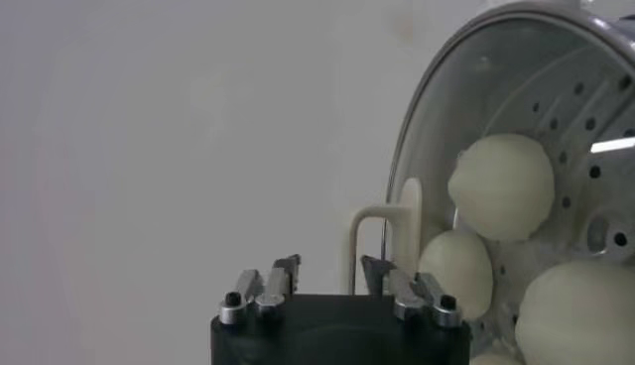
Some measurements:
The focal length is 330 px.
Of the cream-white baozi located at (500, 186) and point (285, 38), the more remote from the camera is point (285, 38).
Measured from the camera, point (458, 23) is 55.3 cm away.
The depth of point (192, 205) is 53.4 cm.
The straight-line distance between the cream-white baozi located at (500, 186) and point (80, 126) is 61.6 cm.
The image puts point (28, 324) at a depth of 52.5 cm.
